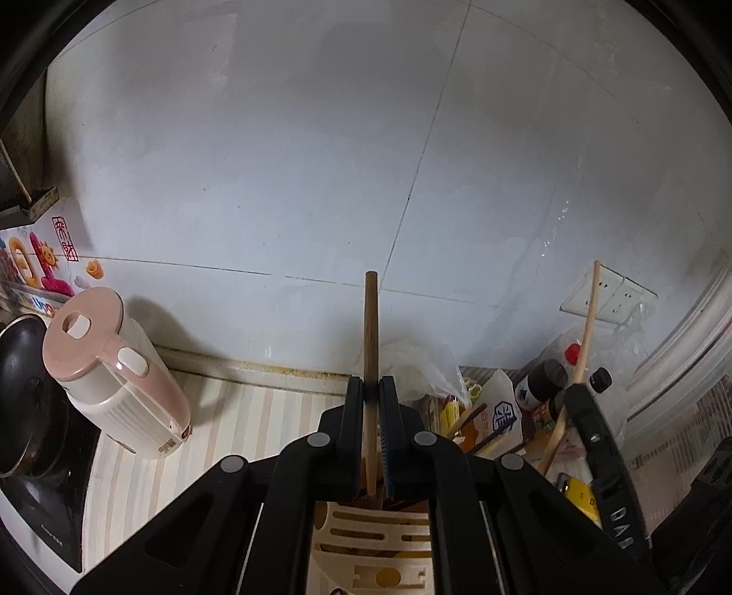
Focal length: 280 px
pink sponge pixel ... Not found.
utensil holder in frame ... Yes.
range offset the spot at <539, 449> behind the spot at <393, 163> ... 15.0 cm.
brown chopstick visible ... Yes.
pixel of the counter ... <219, 440>
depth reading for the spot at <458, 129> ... 18.2 cm.
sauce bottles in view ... Yes.
